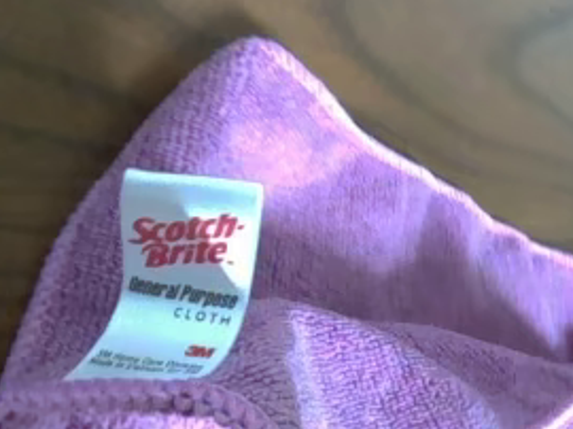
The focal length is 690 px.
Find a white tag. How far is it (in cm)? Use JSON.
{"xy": [189, 215], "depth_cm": 14.5}
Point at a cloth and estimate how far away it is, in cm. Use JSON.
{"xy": [440, 349], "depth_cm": 20.9}
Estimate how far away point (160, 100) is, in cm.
15.1
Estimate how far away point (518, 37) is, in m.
0.278
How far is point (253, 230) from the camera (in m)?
0.153
